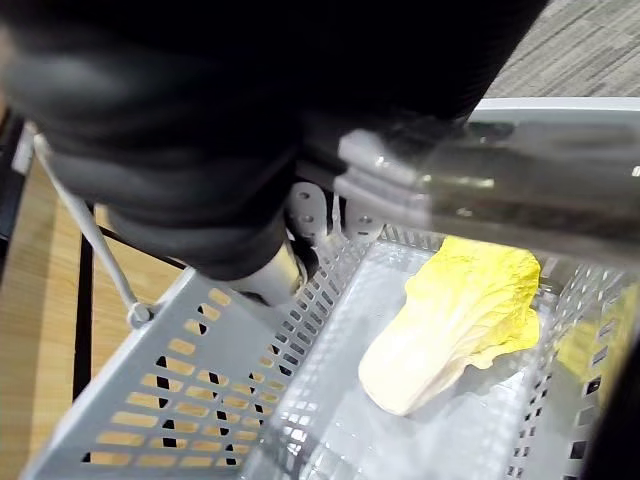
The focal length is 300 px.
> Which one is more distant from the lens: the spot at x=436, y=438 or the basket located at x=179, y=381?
The spot at x=436, y=438.
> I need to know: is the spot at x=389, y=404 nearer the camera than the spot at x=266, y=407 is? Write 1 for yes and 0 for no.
1
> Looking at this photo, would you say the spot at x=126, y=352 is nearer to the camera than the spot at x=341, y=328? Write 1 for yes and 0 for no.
1
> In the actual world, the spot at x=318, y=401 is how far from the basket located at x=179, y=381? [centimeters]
Roughly 14.6 cm.
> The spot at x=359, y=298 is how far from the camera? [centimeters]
Roughly 34.6 cm.
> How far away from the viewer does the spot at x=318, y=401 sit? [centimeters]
Roughly 30.9 cm.
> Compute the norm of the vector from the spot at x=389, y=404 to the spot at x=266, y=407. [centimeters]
Roughly 12.7 cm.
